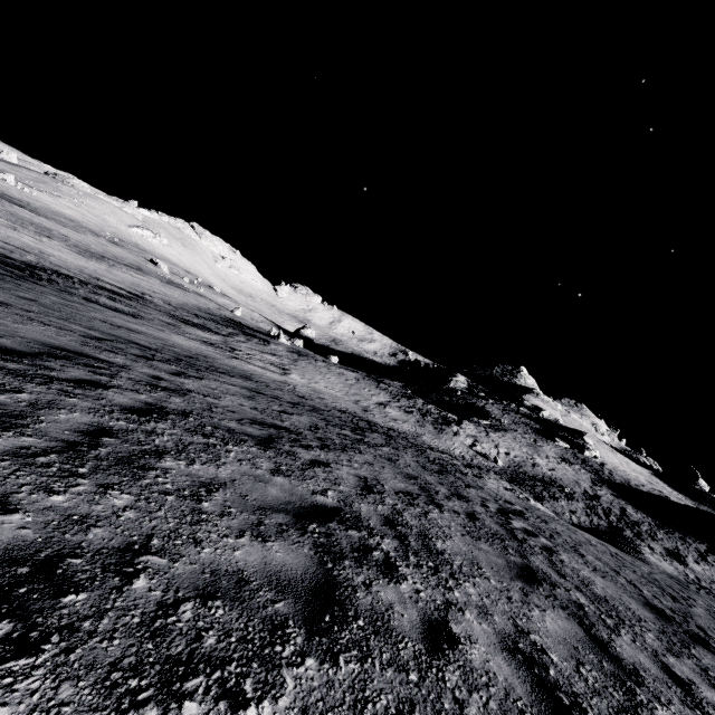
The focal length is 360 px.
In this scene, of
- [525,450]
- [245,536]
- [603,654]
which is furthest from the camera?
[525,450]

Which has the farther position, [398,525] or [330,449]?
[330,449]

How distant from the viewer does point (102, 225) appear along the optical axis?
7606cm

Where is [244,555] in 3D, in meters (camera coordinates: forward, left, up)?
(3.07, 0.97, -1.70)

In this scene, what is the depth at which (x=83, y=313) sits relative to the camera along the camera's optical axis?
1173cm

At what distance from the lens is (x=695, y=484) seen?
60.2 metres

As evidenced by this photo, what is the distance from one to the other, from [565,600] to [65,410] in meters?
7.68

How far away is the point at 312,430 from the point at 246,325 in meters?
35.0

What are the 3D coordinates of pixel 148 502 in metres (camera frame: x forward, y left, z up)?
(3.20, 1.88, -1.30)

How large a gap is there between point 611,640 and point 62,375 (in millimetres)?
8757

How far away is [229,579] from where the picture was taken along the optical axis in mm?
2703

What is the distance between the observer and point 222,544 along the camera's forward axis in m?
3.09

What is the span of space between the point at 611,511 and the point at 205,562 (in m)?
29.6

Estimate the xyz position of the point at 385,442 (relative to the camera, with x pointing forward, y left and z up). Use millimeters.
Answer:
(14125, -1126, -3377)

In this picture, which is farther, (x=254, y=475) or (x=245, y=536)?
(x=254, y=475)

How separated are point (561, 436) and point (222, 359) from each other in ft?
155

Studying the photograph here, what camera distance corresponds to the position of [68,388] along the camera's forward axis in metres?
5.00

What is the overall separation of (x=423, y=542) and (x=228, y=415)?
4.60 meters

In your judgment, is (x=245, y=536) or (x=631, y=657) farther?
(x=631, y=657)

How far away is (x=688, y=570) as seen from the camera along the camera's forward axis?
1855 centimetres

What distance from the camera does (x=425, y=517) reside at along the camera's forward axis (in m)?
6.68

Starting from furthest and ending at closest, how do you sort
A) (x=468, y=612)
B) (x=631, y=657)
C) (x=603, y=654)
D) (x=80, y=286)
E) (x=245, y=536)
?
(x=80, y=286) > (x=631, y=657) > (x=603, y=654) > (x=468, y=612) > (x=245, y=536)

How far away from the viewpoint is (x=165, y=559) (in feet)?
8.56
